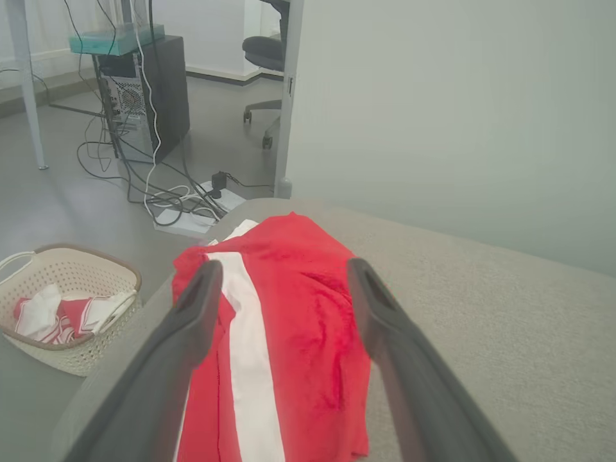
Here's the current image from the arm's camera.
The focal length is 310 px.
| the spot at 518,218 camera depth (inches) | 31.1 |
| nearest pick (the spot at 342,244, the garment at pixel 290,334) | garment at pixel 290,334 |
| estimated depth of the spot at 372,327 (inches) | 3.2 |
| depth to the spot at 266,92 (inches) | 113.8 |
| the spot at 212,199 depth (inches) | 47.6 |
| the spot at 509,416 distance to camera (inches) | 11.4 |
